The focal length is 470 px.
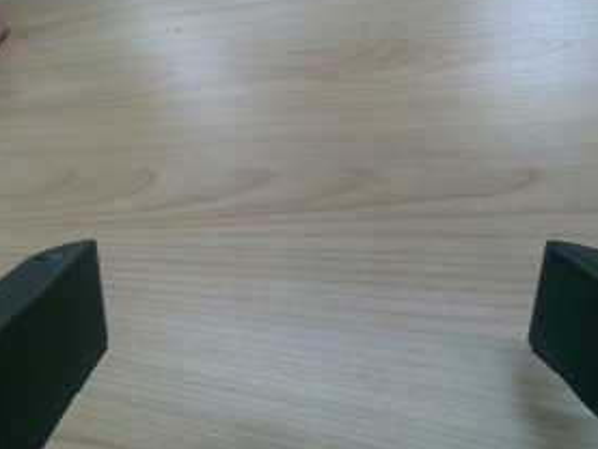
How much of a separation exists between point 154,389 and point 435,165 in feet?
0.360

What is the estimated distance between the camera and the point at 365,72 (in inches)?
7.26

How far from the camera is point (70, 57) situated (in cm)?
25.8

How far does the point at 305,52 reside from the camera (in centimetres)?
20.1

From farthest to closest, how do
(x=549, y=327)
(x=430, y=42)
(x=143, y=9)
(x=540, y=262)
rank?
(x=143, y=9) → (x=430, y=42) → (x=540, y=262) → (x=549, y=327)

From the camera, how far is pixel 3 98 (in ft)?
0.834

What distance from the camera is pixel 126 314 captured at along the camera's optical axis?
15.1 centimetres

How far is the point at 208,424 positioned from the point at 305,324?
0.037m

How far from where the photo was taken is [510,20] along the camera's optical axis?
17.9cm

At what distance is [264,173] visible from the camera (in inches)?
6.66

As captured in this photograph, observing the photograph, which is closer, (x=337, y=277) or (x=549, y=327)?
(x=549, y=327)

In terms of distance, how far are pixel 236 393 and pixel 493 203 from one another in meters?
0.091

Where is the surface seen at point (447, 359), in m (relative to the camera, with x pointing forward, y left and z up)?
(0.118, -0.037, -0.034)

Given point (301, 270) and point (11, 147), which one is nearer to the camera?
point (301, 270)

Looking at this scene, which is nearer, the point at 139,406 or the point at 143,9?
the point at 139,406

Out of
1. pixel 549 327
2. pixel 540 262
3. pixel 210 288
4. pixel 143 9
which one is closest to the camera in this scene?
pixel 549 327

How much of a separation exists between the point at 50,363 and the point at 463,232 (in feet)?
0.357

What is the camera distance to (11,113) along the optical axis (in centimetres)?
24.2

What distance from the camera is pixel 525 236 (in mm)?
131

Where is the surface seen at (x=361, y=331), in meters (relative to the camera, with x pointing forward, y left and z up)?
(0.128, -0.017, -0.029)

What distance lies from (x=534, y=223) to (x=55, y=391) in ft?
0.401

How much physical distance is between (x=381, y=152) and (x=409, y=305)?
0.056m

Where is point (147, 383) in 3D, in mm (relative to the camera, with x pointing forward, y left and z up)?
(136, 45, -47)
